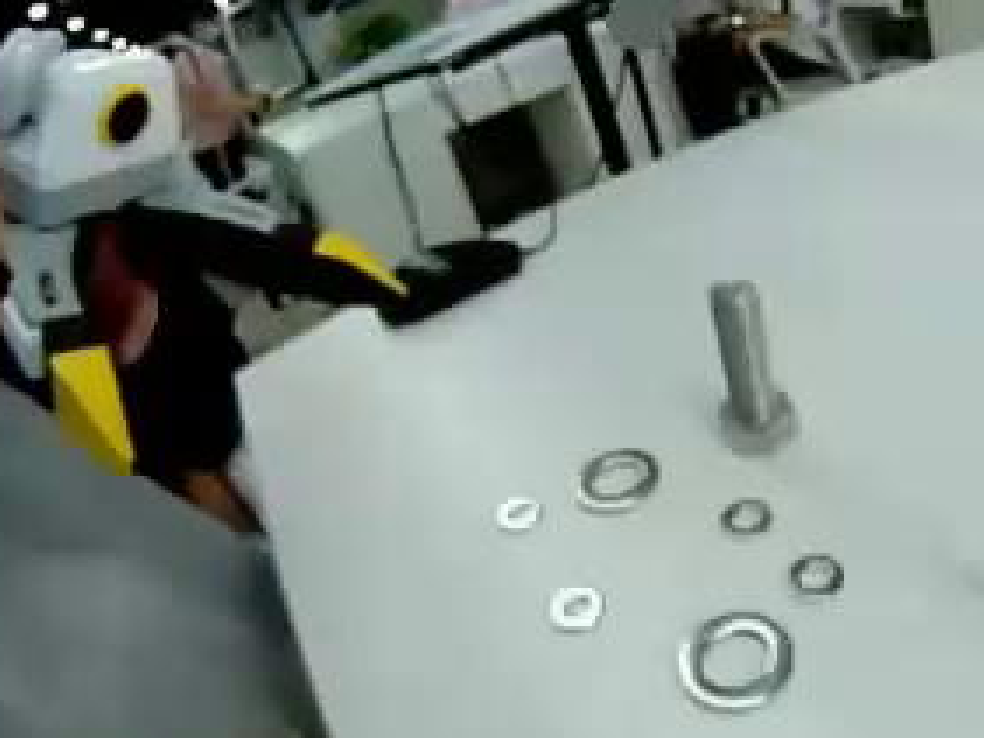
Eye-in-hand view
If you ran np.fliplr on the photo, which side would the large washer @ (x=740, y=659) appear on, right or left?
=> left
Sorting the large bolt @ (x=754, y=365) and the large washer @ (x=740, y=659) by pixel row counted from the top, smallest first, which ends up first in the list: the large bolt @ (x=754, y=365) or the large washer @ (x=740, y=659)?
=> the large bolt
